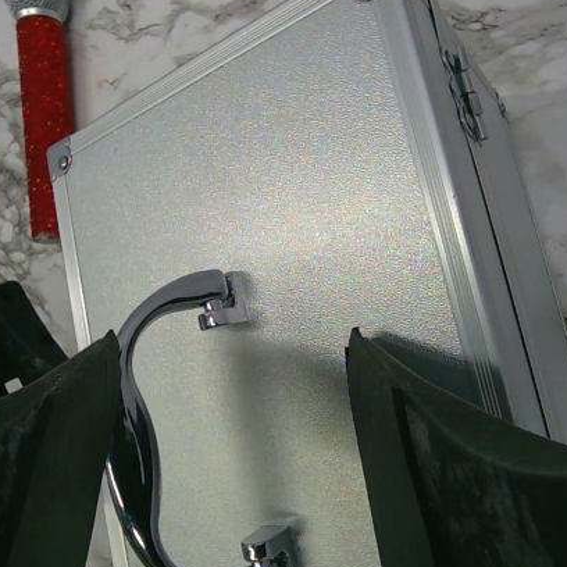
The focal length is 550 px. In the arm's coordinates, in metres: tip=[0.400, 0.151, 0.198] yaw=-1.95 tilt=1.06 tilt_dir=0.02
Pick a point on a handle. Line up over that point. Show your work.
Handle: pixel (210, 289)
Spot straight below the gripper: (278, 345)
Gap right in the picture ≈ -0.017 m
Gap up in the picture ≈ 0.018 m
Picture right, in the arm's axes = (cos(yaw), sin(yaw)) = (cos(-1.95), sin(-1.95)) = (-0.370, -0.929)
Picture up, in the arm's axes = (-sin(yaw), cos(yaw)) = (0.929, -0.370)
Move = gap right × picture right + gap up × picture up = -0.017 × (-0.370, -0.929) + 0.018 × (0.929, -0.370) = (0.023, 0.009) m
Target = tip + move = (0.400, 0.151) + (0.023, 0.009) = (0.423, 0.160) m
Distance to move = √(0.023² + 0.009²) = 0.025 m
Lined up before the move (within 0.02 m)? 0.025 ≥ 0.02, so no
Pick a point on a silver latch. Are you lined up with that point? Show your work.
Silver latch: pixel (469, 104)
Spot straight below the gripper: (278, 345)
Gap right in the picture ≈ 0.050 m
Gap up in the picture ≈ 0.077 m
Picture right, in the arm's axes = (cos(yaw), sin(yaw)) = (cos(-1.95), sin(-1.95)) = (-0.370, -0.929)
Picture up, in the arm's axes = (-sin(yaw), cos(yaw)) = (0.929, -0.370)
Move = gap right × picture right + gap up × picture up = 0.050 × (-0.370, -0.929) + 0.077 × (0.929, -0.370) = (0.053, -0.075) m
Target = tip + move = (0.400, 0.151) + (0.053, -0.075) = (0.453, 0.076) m
Distance to move = √(0.053² + (-0.075)²) = 0.092 m
Lined up (within 0.02 m)? 0.092 ≥ 0.02, so no
